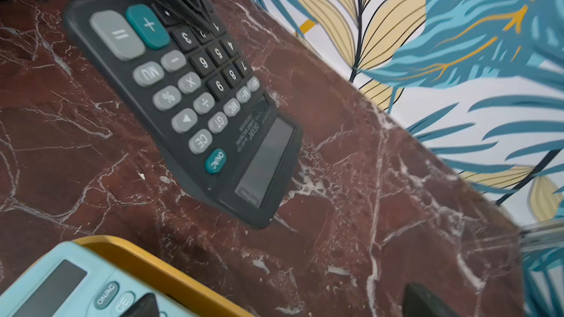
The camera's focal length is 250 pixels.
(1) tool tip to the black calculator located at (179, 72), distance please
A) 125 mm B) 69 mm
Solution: A
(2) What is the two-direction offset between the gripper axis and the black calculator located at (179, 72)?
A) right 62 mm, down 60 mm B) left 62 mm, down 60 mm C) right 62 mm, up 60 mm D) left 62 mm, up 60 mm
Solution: D
